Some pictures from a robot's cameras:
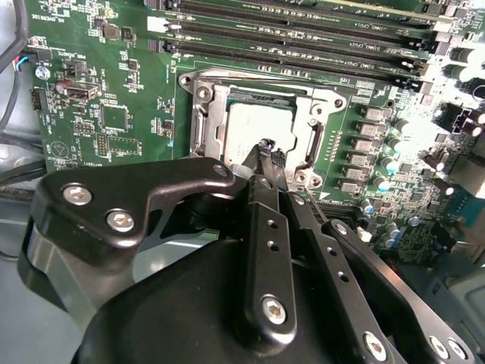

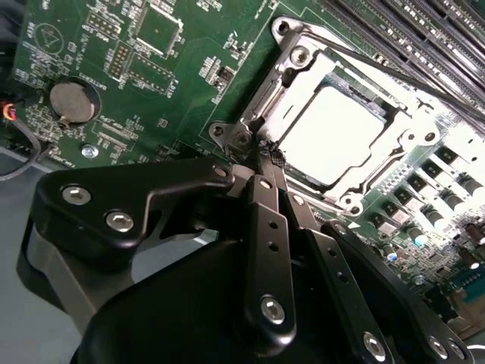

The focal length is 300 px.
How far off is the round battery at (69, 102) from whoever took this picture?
14.0 centimeters
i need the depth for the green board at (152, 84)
14.1 centimeters
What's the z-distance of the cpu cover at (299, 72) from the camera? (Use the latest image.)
13.3 centimeters
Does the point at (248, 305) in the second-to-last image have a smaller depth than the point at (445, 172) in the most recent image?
yes
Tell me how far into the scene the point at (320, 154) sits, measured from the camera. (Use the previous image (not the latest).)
20.2 centimeters
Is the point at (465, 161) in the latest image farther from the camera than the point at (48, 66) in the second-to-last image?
no
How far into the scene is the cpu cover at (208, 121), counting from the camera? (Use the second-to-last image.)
18.5 centimeters
